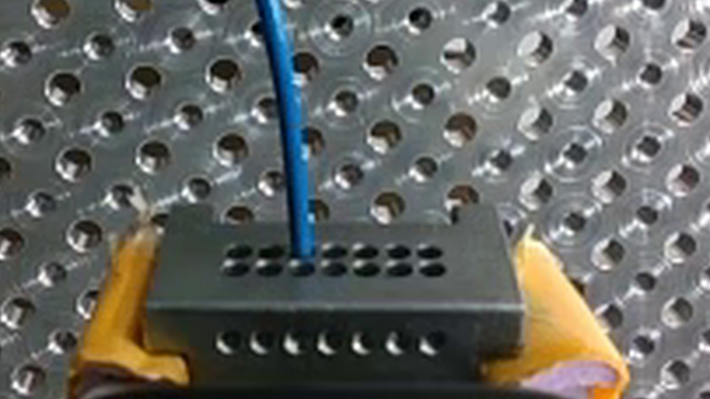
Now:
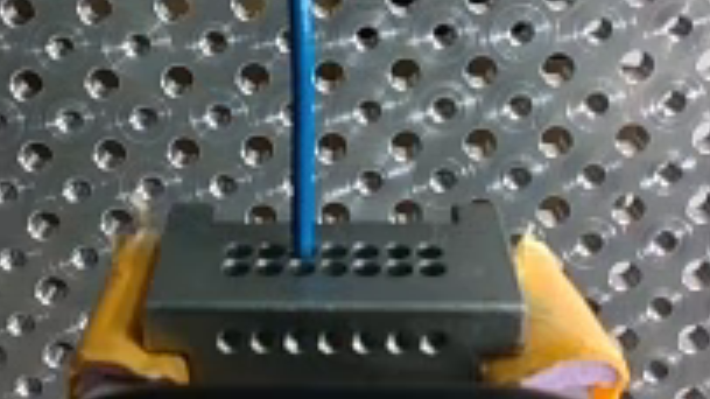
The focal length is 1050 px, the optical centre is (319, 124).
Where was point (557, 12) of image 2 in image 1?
[377, 2]
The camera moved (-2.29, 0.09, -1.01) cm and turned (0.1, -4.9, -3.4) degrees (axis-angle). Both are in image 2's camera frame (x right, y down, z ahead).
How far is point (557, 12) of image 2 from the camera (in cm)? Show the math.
Same point in image 1: (377, 2)
Lens distortion: small
With the camera's turn undone = (377, 2) rotated by (-0.1, 4.9, 3.4) degrees = (475, 9)
Shift in x = 475 - 557 = -82 px
Pixels from centre = 475 - 319 = 156 px
Depth = (focal length × move right - pixels from centre × move ahead) / shift = (1050 × (-2.29) - 156 × (-1.01)) / (-82) = (-2404.5 - (-157.56)) / (-82) = -2246.94 / (-82) = 27.4 cm
